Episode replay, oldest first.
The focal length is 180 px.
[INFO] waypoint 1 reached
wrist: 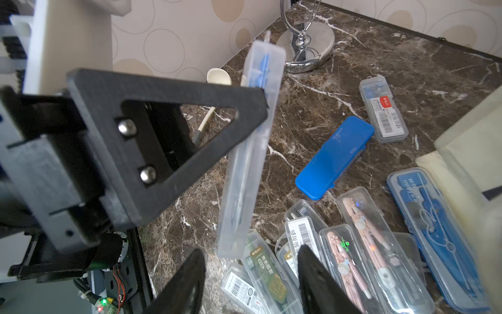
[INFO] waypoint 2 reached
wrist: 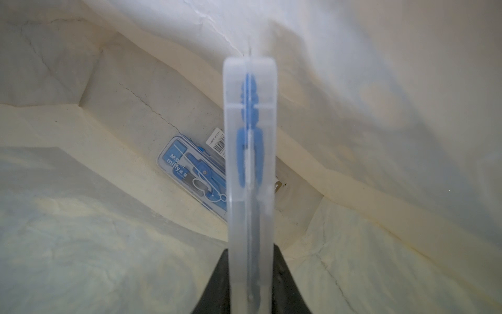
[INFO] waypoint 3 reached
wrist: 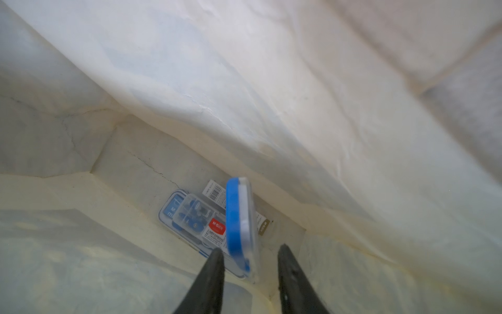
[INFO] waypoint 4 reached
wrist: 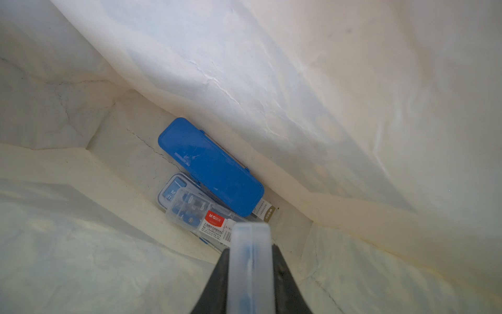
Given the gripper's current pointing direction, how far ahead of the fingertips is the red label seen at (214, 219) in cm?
10.1
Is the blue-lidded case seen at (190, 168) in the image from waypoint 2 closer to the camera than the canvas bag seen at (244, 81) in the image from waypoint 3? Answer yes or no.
No
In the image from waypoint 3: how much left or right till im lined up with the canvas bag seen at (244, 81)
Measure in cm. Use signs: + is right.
-0.4
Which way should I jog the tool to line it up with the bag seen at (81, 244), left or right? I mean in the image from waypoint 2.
left
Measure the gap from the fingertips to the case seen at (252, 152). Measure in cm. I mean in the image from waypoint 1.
5.3
